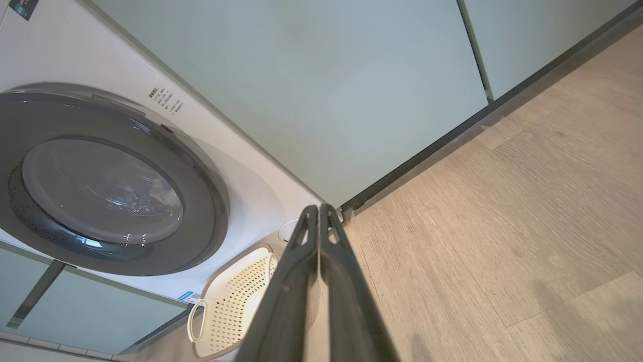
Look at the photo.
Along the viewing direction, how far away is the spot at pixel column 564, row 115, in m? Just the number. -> 0.480
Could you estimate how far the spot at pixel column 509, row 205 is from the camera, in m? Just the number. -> 0.455
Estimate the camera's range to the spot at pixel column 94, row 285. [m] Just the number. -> 0.658
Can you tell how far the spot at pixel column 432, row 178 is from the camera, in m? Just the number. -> 0.596
